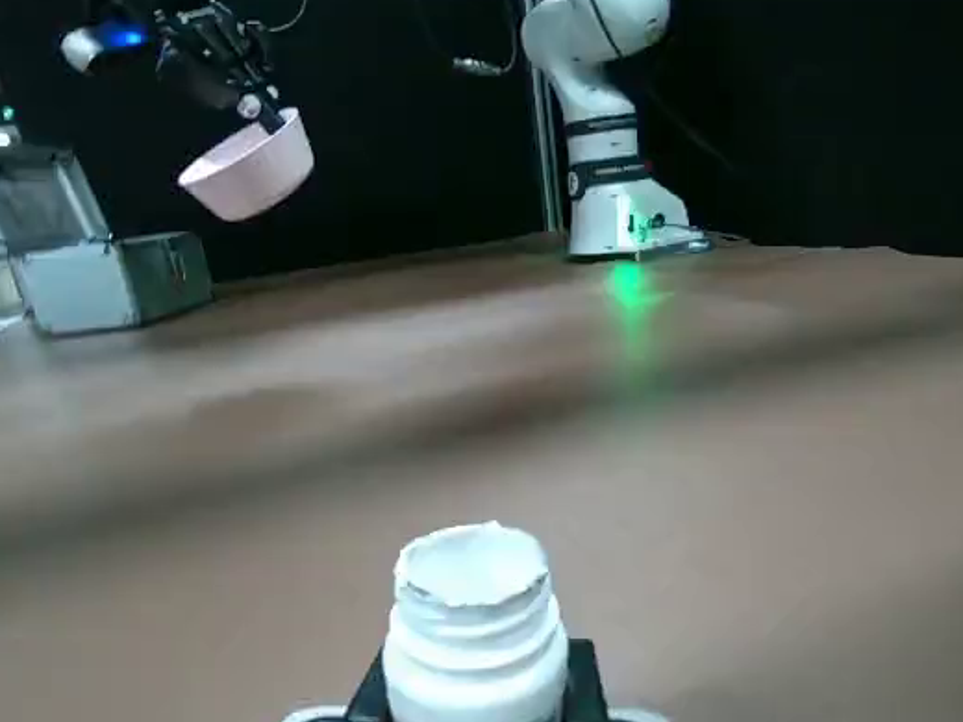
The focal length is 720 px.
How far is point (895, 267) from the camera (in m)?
0.763
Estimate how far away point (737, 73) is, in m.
1.030
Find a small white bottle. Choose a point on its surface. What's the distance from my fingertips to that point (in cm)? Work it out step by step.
Where the fingertips would meet: at (491, 674), depth ≈ 15.6 cm
Small white bottle: at (475, 654), depth ≈ 11.8 cm
Ahead = object depth - fingertip depth = 11.8 - 15.6 = -3.8 cm
Right of the fingertips ≈ -0.1 cm
Down from the fingertips ≈ -1.6 cm
Distance = sqrt(ahead^2 + right^2 + down^2) = sqrt((-3.8)^2 + (-0.1)^2 + (-1.6)^2) = 4.1 cm
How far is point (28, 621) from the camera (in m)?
0.283
